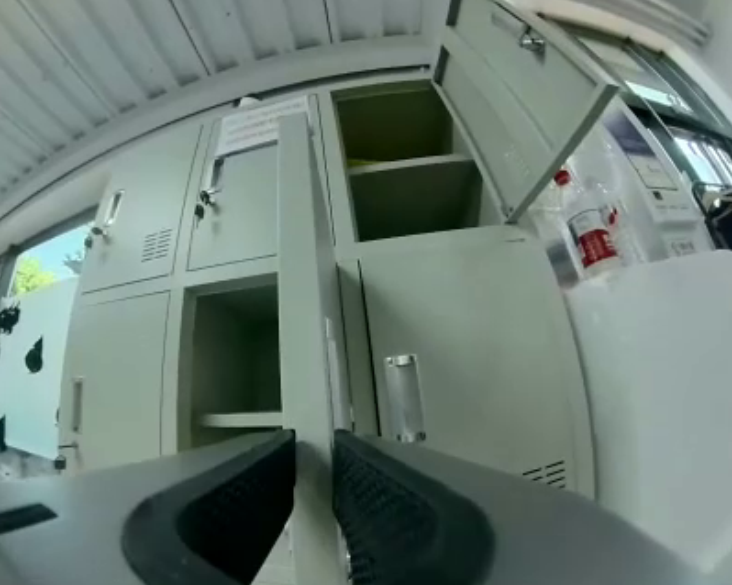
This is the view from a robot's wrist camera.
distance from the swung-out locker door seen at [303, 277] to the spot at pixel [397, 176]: 50.7 cm.
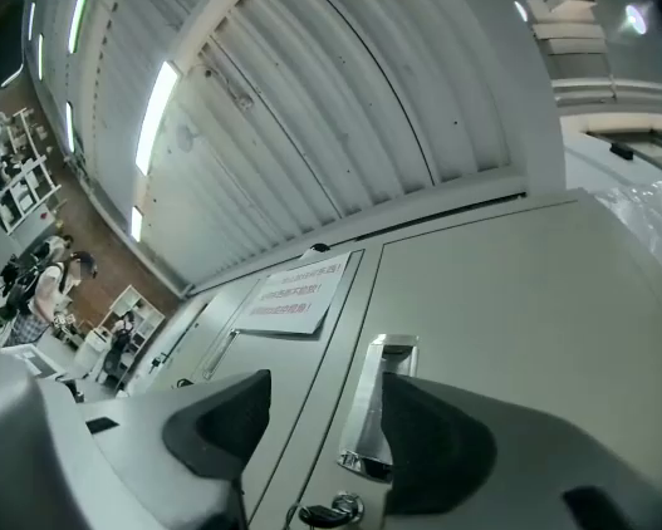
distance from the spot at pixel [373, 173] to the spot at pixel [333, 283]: 119.6 cm.
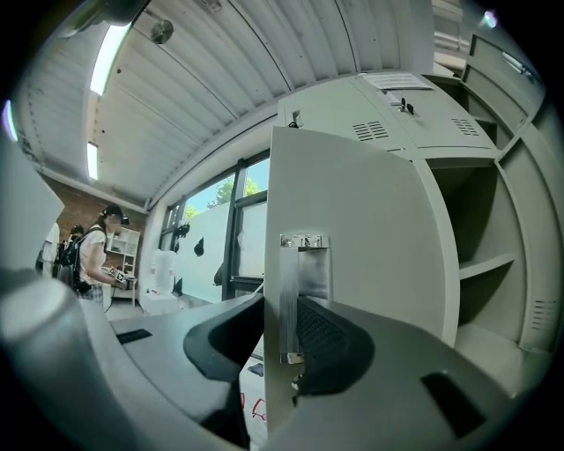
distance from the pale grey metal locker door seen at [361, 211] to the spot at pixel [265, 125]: 154.3 cm.
